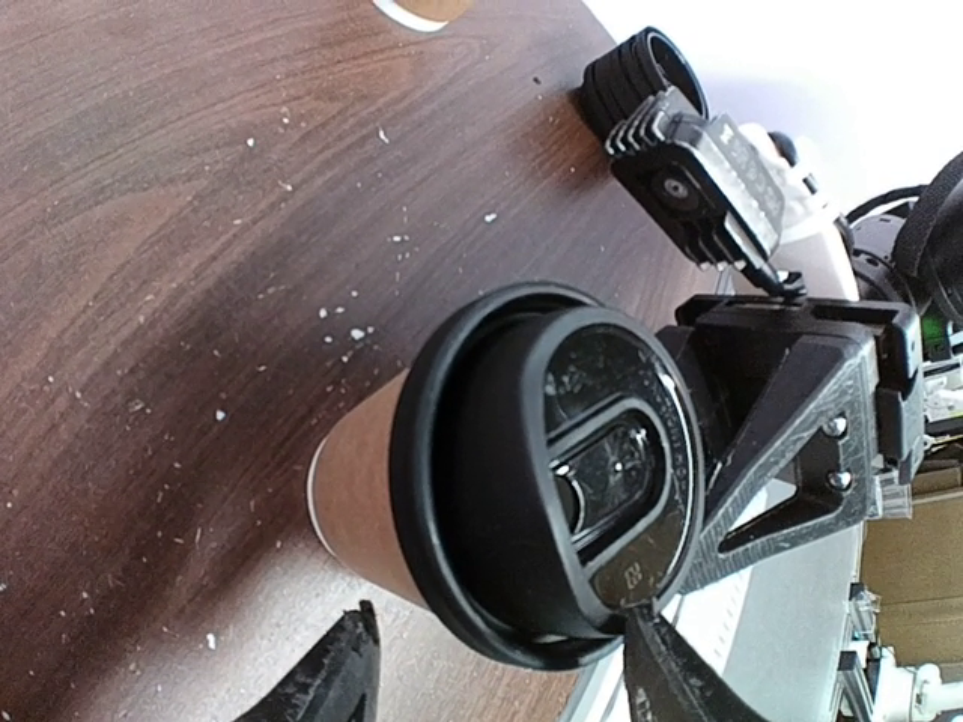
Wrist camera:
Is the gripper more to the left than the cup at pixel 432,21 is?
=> no
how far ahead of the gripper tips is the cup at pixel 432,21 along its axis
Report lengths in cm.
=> 25.0
